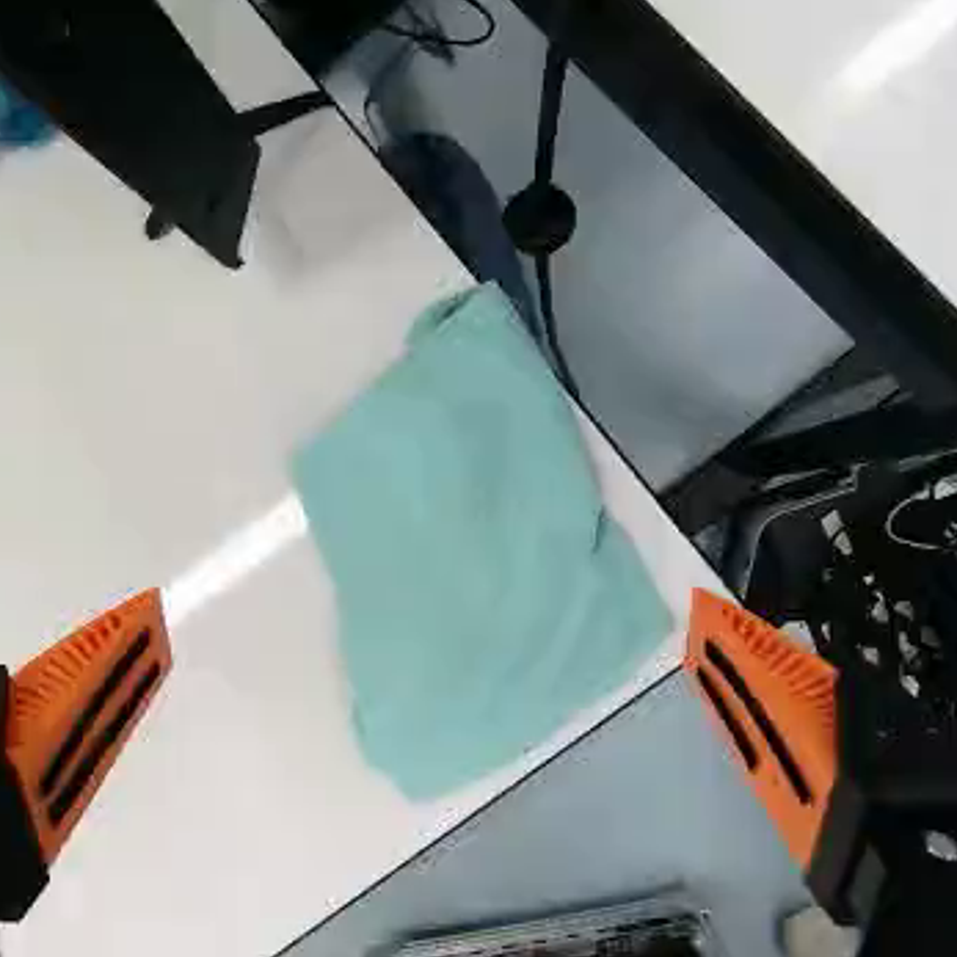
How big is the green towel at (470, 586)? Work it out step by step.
Real size ~ 22.2 cm
Edges: (375, 384), (542, 738)
Apparent size = sqrt((542 - 375)**2 + (738 - 384)**2) = 391 px
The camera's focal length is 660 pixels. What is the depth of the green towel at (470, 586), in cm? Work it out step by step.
Depth = focal length * real size / apparent size = 660 * 22.2 / 391 = 37.5 cm
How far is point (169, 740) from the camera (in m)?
0.413
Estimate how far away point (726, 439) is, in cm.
111.3
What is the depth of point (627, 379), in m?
1.147
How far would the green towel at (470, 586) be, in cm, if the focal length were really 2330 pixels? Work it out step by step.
Depth = focal length * real size / apparent size = 2330 * 22.2 / 391 = 132.3 cm
